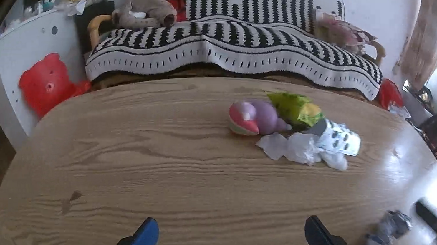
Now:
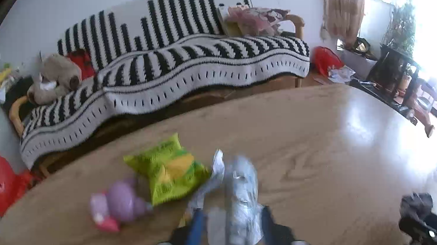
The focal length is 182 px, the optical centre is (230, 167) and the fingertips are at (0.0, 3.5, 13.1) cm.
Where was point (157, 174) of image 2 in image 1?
[302, 106]
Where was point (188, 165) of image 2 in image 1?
[318, 112]
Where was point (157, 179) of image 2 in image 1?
[301, 110]
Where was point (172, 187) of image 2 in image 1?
[307, 120]
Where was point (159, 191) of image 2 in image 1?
[301, 118]
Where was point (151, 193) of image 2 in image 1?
[295, 117]
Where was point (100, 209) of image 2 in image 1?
[250, 112]
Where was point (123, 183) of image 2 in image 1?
[266, 103]
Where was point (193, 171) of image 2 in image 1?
[319, 117]
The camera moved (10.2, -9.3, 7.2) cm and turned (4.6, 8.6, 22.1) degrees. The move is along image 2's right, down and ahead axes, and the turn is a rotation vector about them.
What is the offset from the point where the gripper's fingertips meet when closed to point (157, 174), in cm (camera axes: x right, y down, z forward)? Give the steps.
Match in image 1: (302, 106)
Lens distortion: too large to triangulate
Depth by eye ≈ 16.9 cm
Right of the camera ≈ -7.2 cm
Down from the camera ≈ 0.7 cm
From the fingertips = (right, down, depth) - fingertips = (-7.2, 0.7, 16.9) - (0.0, 3.5, 13.1) = (-7.2, -2.8, 3.8) cm
Would closing now pinch that exact spot? no
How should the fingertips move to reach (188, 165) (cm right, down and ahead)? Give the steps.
Match in image 1: (318, 112)
Lens distortion: too large to triangulate
Depth by eye ≈ 18.8 cm
Right of the camera = (x - centre x) * depth / focal length = (188 - 230) * 18.8 / 182 = -4.3 cm
Down from the camera = (y - centre y) * depth / focal length = (165 - 167) * 18.8 / 182 = -0.2 cm
From the fingertips = (right, down, depth) - fingertips = (-4.3, -0.2, 18.8) - (0.0, 3.5, 13.1) = (-4.3, -3.7, 5.7) cm
Would closing now pinch that exact spot? no
